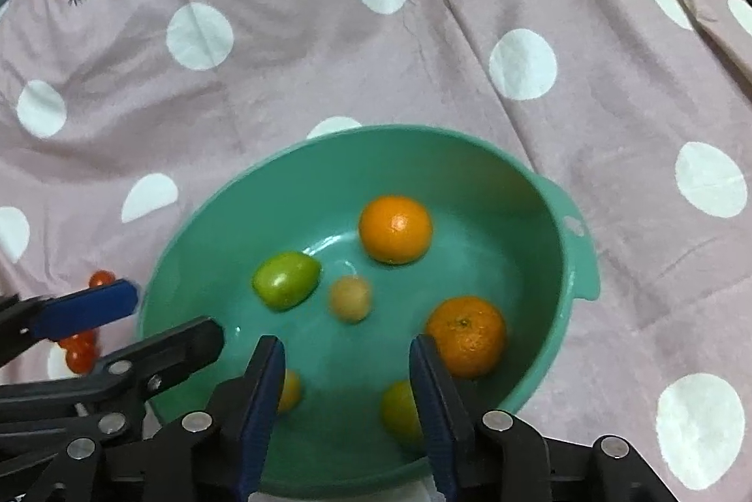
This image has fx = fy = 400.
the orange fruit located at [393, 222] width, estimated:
45 mm.
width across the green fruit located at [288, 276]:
41 mm.
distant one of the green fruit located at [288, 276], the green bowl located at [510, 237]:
The green fruit.
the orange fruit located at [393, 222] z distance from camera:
235 mm.
